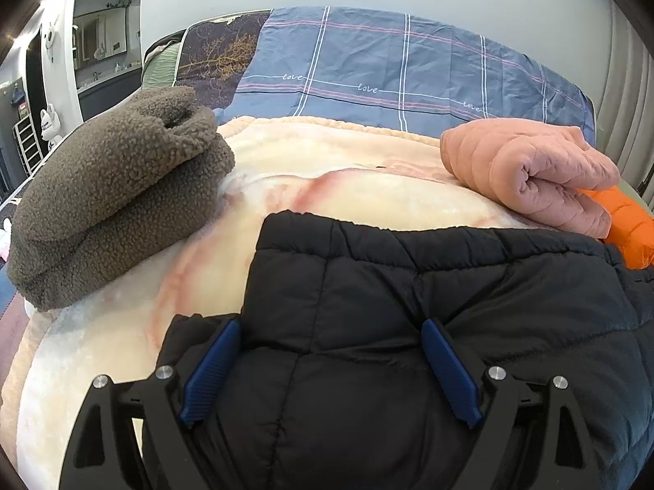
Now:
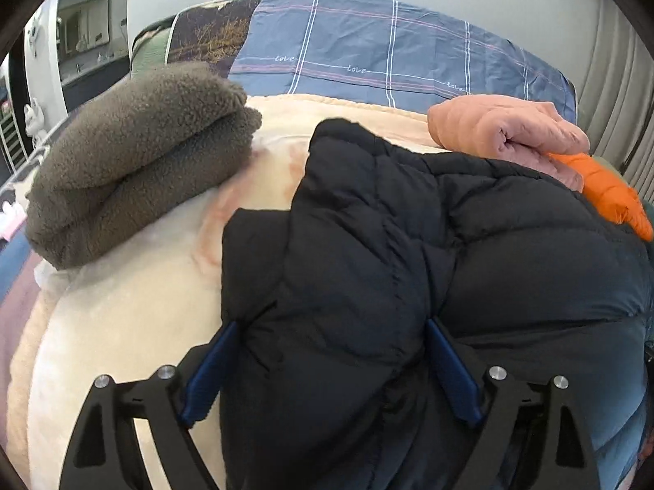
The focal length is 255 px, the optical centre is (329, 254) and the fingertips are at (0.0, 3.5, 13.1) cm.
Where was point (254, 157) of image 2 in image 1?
[228, 204]
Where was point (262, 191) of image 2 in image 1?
[223, 257]
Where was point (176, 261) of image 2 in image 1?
[132, 332]
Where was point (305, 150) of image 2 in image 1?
[282, 198]
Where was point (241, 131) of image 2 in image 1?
[203, 179]
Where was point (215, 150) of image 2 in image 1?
[175, 203]
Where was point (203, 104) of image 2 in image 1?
[144, 159]
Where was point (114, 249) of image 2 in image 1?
[87, 298]
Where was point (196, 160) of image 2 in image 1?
[155, 215]
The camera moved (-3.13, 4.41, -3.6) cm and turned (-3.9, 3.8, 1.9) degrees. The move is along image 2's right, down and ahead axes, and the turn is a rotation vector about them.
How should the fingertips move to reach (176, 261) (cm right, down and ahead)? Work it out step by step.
Match in image 1: (132, 332)
Lens distortion: too large to triangulate
Depth by eye ≈ 15.9 cm
Right of the camera ≈ -10.9 cm
Down from the camera ≈ 0.5 cm
From the fingertips = (right, down, depth) − fingertips = (-10.9, 0.5, 15.9) − (0.0, 3.5, 13.1) = (-10.9, -3.0, 2.8) cm
Is that point where the fingertips would close? no
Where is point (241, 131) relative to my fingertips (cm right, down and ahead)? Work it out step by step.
Match in image 1: (203, 179)
Lens distortion: significant, but it mostly cancels in the depth
Without the rotation = (203, 179) rotated by (3.9, -3.8, -1.9) degrees = (175, 161)
Disparity in x = 175 − 241 = -66 px
Pixels from centre = 175 − 329 = -154 px
Depth = (focal length × move right − pixels from centre × move ahead) / disparity = (255 × (-3.13) − (-154) × (-3.6)) / (-66) = (-798.15 − 554.4) / (-66) = -1352.55 / (-66) = 20.5 cm
Right of the camera ≈ -8.1 cm
Down from the camera ≈ -11.4 cm
From the fingertips = (right, down, depth) − fingertips = (-8.1, -11.4, 20.5) − (0.0, 3.5, 13.1) = (-8.1, -14.9, 7.4) cm
Is that point where the fingertips would close? no
